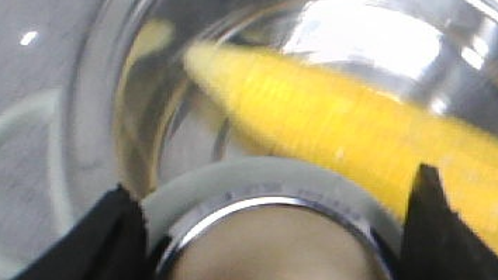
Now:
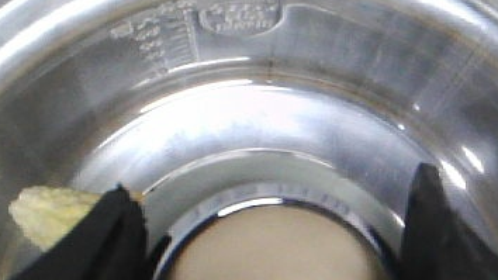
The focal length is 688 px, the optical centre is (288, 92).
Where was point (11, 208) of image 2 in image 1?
[183, 54]
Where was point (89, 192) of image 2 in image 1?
[238, 52]
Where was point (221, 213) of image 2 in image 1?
moved
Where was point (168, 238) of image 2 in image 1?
on the gripper
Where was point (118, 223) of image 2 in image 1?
on the gripper
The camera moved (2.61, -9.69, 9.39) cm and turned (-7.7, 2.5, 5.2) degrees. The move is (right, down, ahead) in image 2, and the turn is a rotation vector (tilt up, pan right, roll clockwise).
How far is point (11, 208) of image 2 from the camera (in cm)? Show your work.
Match in image 1: (183, 54)
Lens distortion: small
Without the rotation = (183, 54) rotated by (7.7, -2.5, -5.2) degrees = (143, -29)
Disparity in y = -29 - 208 = -237 px
Pixels from centre = -29 - 92 = -121 px
Depth = (focal length · move down - pixels from centre · move ahead) / disparity = (688 · (-9.69) - (-121) · 9.39) / (-237) = (-6666.72 - (-1136.19)) / (-237) = -5530.53 / (-237) = 23.3 cm
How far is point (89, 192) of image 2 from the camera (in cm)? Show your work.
Match in image 1: (238, 52)
Lens distortion: small
Without the rotation = (238, 52) rotated by (7.7, -2.5, -5.2) degrees = (199, -36)
Disparity in y = -36 - 192 = -228 px
Pixels from centre = -36 - 92 = -128 px
Depth = (focal length · move down - pixels from centre · move ahead) / disparity = (688 · (-9.69) - (-128) · 9.39) / (-228) = (-6666.72 - (-1201.92)) / (-228) = -5464.8 / (-228) = 24.0 cm
